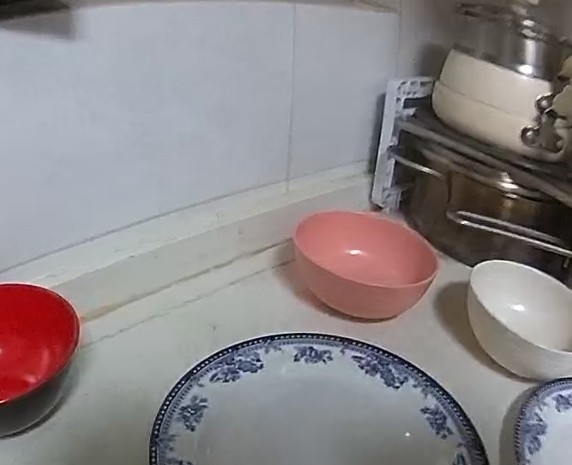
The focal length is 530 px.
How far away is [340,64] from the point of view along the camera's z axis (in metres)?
0.542

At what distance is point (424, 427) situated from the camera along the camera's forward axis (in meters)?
0.341

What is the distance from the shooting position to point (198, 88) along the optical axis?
42.3cm

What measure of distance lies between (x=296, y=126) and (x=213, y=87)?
0.384 feet

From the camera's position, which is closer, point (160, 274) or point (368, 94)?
point (160, 274)

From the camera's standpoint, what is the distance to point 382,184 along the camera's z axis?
0.625 metres

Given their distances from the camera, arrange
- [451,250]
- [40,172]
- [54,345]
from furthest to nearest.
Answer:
[451,250] → [40,172] → [54,345]

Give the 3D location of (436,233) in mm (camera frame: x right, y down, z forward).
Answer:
(171, -6, 587)

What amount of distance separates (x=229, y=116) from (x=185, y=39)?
0.084 meters

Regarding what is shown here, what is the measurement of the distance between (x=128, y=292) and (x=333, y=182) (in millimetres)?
277

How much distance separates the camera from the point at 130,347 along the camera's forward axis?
0.378m

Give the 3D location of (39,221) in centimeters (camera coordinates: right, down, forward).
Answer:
(-17.7, -1.3, 35.6)

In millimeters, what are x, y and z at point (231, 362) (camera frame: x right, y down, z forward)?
(-37, 91, 361)

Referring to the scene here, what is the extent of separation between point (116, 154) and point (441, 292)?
1.076 ft

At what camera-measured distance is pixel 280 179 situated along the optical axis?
53.8 centimetres

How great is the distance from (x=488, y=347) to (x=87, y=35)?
14.94 inches

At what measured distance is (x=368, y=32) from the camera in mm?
557

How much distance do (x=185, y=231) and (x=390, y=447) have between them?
24.9 centimetres

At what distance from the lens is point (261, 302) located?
17.83 inches

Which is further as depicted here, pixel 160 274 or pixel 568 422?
pixel 160 274

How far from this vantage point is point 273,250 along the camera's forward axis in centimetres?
53.3

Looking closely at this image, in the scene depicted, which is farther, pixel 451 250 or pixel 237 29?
pixel 451 250

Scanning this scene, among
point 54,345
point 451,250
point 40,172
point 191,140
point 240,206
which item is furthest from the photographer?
point 451,250
